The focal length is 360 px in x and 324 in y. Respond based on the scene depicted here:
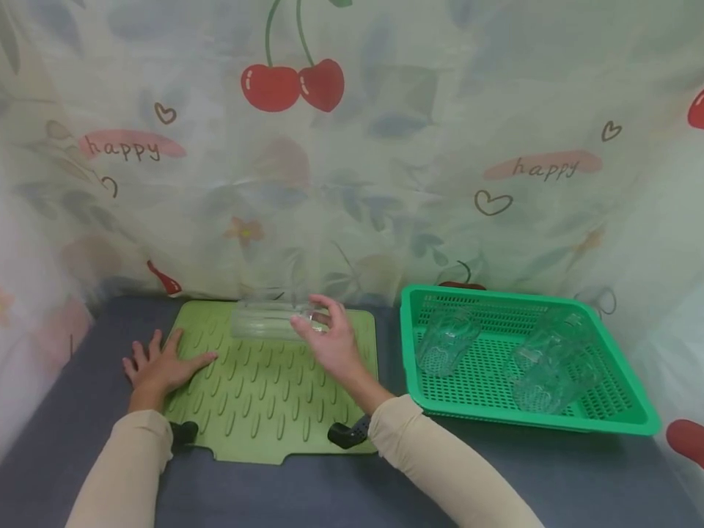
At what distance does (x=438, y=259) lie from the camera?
0.710 metres

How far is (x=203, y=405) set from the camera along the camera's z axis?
58.8 centimetres

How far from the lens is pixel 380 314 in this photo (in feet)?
2.697

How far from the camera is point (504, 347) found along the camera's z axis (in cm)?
71.3

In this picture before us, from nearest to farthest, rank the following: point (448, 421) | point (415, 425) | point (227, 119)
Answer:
1. point (415, 425)
2. point (227, 119)
3. point (448, 421)

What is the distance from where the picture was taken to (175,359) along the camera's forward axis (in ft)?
2.012

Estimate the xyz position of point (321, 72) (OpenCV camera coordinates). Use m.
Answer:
(-0.040, -0.271, 0.464)

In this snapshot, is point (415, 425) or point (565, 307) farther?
point (565, 307)

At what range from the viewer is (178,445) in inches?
20.52

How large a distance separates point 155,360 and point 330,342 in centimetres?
33.4

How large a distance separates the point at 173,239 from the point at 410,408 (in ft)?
1.635

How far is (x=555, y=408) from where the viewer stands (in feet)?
2.066

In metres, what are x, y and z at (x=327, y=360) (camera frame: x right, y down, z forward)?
(-0.034, 0.146, 0.497)

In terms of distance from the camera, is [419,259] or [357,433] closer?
[357,433]

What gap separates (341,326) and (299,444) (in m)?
0.224

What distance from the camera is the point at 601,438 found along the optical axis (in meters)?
0.630

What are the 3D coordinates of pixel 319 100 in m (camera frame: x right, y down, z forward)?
(-0.045, -0.242, 0.487)

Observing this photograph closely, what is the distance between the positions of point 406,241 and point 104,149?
1.670 ft

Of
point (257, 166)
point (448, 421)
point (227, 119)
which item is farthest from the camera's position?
point (448, 421)

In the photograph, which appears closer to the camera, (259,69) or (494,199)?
(259,69)

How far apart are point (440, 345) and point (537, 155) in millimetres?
367

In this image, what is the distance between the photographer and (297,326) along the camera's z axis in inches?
20.59

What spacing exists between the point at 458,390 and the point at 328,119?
54.3 cm
